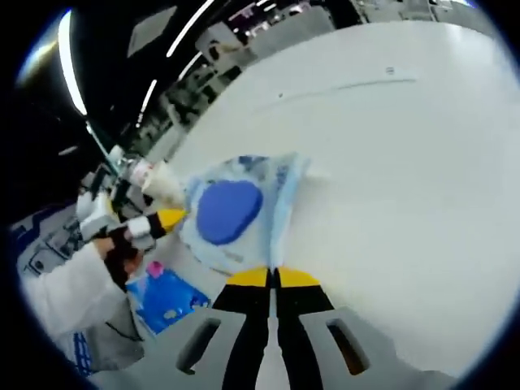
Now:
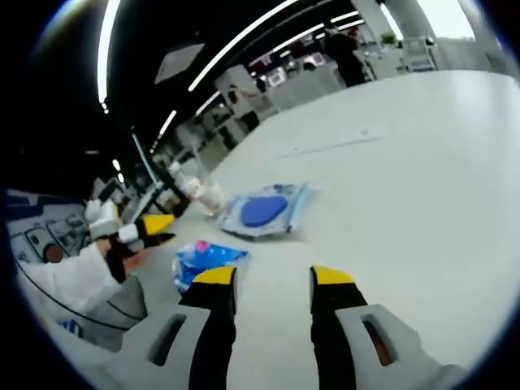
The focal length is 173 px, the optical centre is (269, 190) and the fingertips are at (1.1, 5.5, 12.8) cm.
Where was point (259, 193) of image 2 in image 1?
[221, 173]
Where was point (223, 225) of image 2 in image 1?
[181, 232]
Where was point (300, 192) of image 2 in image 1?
[281, 179]
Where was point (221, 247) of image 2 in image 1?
[175, 275]
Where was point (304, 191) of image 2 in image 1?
[289, 175]
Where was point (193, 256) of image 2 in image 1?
[146, 288]
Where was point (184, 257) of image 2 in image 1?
[136, 291]
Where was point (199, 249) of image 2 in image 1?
[152, 275]
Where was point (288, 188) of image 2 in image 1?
[261, 164]
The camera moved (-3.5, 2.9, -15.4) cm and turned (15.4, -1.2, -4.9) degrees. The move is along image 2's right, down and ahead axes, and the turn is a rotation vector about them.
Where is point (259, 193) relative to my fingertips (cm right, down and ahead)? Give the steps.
In image 1: (221, 173)
Lens distortion: small
Without the rotation = (221, 173) rotated by (-15.4, 1.2, 4.9) degrees = (224, 216)
Disparity in x = 224 - 259 = -35 px
Pixels from centre = 224 - 269 = -45 px
Depth = (focal length × move right - pixels from centre × move ahead) / disparity = (173 × (-3.5) - (-45) × (-15.4)) / (-35) = (-605.5 - 693) / (-35) = -1298.5 / (-35) = 37.1 cm
Right of the camera = (x - centre x) × depth / focal length = (259 - 269) × 37.1 / 173 = -2.1 cm
Down from the camera = (y - centre y) × depth / focal length = (193 - 190) × 37.1 / 173 = 0.6 cm
From the fingertips = (right, down, depth) - fingertips = (-2.1, 0.6, 37.1) - (1.1, 5.5, 12.8) = (-3.2, -4.9, 24.3) cm
Between the fingers? no
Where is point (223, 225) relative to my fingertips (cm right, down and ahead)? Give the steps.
In image 1: (181, 232)
Lens distortion: too large to triangulate
Depth ≈ 35.7 cm
Right of the camera ≈ -9.8 cm
Down from the camera ≈ 7.6 cm
From the fingertips = (right, down, depth) - fingertips = (-9.8, 7.6, 35.7) - (1.1, 5.5, 12.8) = (-10.9, 2.1, 22.9) cm
Between the fingers? no
